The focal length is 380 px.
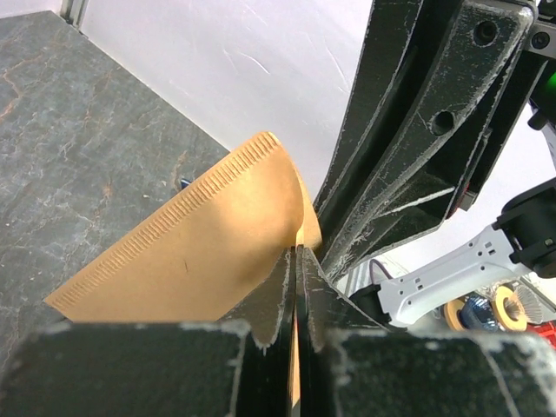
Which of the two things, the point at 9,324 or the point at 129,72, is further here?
the point at 129,72

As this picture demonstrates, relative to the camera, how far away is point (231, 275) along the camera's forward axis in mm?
152

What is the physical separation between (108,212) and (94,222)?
0.089 feet

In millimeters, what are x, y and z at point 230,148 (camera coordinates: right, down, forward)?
(-99, -127, 799)

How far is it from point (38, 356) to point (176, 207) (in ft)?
0.368

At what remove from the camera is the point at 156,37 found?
0.763 m

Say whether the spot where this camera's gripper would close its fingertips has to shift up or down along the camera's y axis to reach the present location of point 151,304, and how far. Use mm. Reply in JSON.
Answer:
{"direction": "down", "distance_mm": 20}

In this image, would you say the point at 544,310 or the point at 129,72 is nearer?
the point at 129,72

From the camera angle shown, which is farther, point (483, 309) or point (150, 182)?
point (483, 309)

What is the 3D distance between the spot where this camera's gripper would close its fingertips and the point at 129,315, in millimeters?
72

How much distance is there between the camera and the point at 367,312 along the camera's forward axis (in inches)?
21.70

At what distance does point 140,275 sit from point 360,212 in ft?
0.294

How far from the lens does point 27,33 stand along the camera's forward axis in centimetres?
67.4

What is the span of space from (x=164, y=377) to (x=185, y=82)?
83.7 cm

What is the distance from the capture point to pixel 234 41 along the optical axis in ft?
2.353

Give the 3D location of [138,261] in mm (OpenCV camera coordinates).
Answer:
(-53, 20, 147)

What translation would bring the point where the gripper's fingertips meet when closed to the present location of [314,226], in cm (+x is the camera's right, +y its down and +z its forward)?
(0.7, -1.2, 0.1)

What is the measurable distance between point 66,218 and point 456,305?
83.5 centimetres

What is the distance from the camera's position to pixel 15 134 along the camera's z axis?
0.549m

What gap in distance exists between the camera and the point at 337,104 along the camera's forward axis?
72.4 centimetres

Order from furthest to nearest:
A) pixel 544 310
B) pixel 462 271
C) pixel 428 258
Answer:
pixel 544 310
pixel 428 258
pixel 462 271

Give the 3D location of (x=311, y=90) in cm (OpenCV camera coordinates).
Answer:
(6.5, -22.8, 72.4)

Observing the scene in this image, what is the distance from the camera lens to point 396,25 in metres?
0.135

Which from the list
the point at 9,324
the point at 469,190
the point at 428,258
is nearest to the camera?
the point at 469,190

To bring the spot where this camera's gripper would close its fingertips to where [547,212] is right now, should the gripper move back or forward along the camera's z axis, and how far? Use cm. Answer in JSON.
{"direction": "forward", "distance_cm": 26.2}

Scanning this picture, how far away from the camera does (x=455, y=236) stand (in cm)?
80.5
